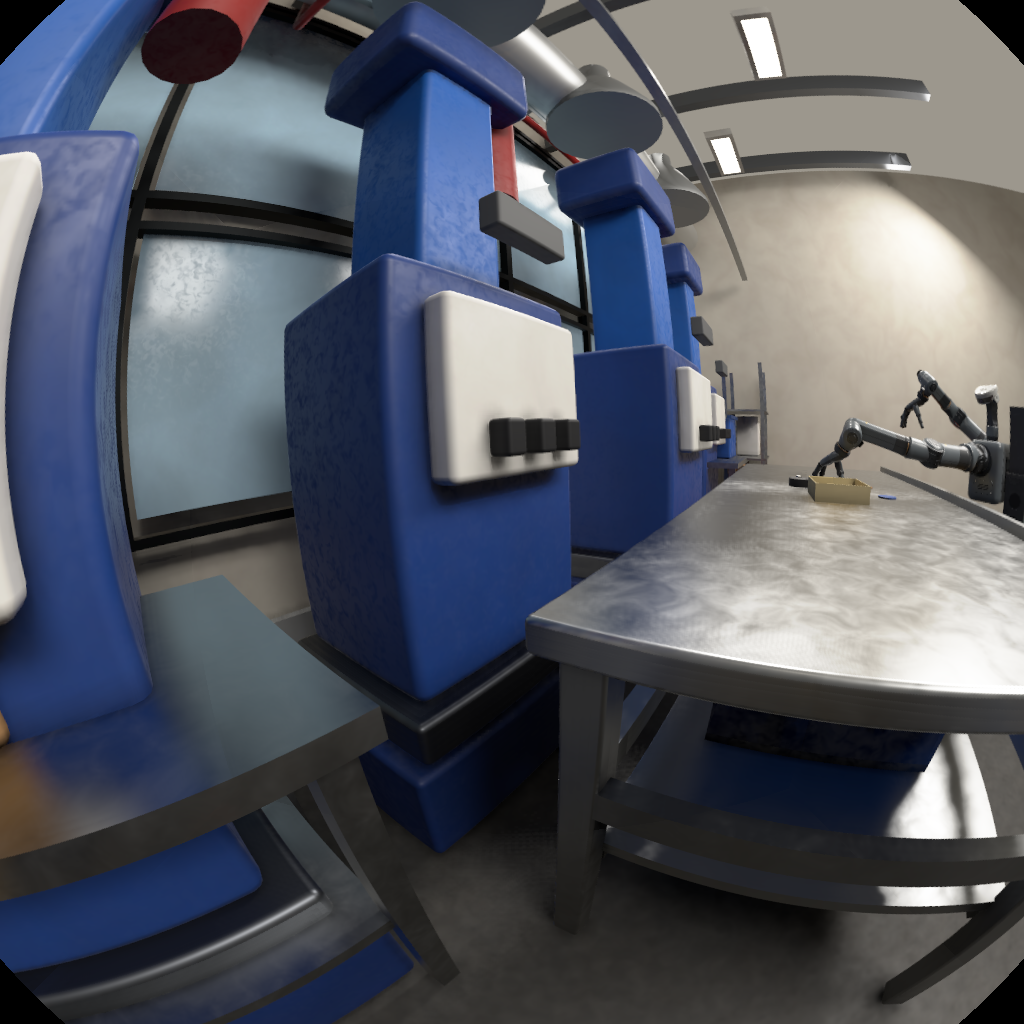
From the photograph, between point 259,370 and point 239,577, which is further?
point 239,577

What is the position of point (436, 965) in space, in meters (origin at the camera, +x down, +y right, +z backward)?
(0.835, -0.139, -0.407)

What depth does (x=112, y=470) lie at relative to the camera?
401 mm

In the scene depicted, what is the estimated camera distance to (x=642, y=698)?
65.7 centimetres

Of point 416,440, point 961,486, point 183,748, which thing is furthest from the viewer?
point 961,486

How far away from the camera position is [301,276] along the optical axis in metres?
1.362

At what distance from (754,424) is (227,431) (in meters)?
4.158

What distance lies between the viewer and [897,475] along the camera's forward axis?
1.424m

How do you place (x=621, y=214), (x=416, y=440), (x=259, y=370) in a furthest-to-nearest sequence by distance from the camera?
(x=621, y=214), (x=259, y=370), (x=416, y=440)

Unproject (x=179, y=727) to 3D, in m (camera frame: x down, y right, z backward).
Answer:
(0.193, -0.297, -0.244)

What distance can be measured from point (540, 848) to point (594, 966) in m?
0.389

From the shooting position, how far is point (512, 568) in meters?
1.077

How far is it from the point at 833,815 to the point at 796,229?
5.112m

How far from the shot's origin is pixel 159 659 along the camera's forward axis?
0.347 m

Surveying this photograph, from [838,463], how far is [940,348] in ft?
12.273

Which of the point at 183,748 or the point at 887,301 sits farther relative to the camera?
the point at 887,301

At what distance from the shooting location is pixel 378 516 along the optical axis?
31.67 inches

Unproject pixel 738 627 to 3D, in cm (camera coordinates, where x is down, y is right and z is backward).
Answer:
(11.5, 22.6, -35.5)

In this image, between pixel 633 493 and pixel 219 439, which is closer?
pixel 219 439

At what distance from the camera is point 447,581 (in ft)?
2.920

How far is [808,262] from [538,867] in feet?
17.227

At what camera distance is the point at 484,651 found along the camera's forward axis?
100.8cm

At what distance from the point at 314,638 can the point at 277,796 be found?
1.078 metres
